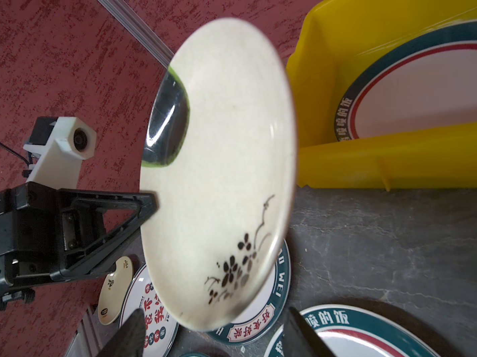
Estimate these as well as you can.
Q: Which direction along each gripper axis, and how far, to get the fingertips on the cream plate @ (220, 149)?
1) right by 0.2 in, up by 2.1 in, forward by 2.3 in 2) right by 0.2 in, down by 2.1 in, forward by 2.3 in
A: 1) right by 0.2 in, up by 2.1 in, forward by 2.3 in
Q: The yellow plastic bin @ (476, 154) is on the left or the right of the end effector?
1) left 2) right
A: 2) right
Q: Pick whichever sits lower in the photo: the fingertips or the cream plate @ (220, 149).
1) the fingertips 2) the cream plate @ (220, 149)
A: 1) the fingertips
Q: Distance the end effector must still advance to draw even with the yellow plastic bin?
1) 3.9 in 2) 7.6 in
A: 1) 3.9 in
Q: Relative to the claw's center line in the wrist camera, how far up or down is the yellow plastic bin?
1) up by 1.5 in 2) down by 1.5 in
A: 1) up by 1.5 in
